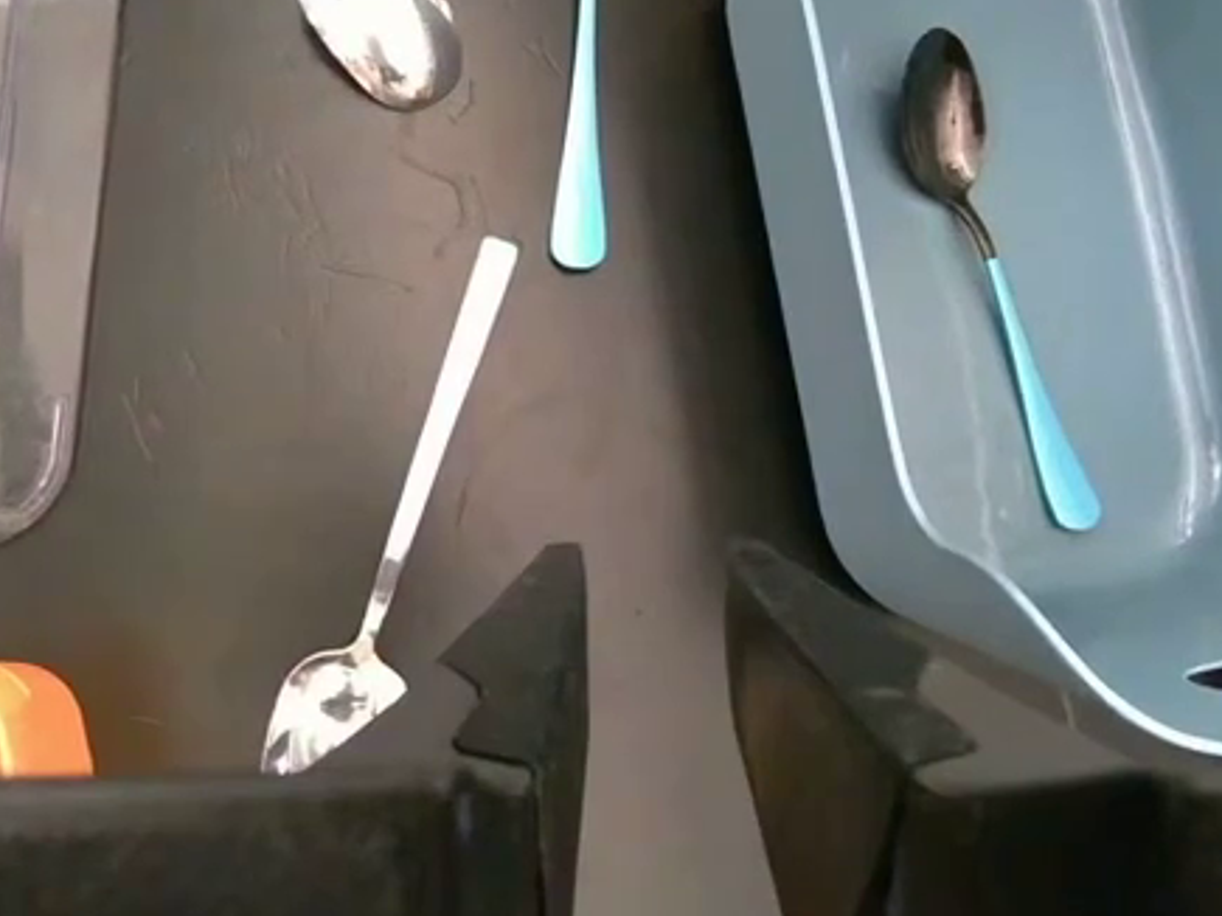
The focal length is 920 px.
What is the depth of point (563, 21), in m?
0.29
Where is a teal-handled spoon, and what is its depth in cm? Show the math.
Position in the image: (939, 102)
Opposite edges: (918, 42), (1057, 523)
Apparent span = sqrt((1057 - 918)^2 + (523 - 42)^2) = 501 px
True span: about 16.4 cm
Distance = focal length * true span / apparent span = 920 * 16.4 / 501 = 30.1 cm
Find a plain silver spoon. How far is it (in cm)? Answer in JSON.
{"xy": [338, 689], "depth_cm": 25.7}
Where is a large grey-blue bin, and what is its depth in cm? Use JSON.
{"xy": [1220, 198], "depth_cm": 30.7}
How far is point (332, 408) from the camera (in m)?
0.27
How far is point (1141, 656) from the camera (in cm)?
23.9
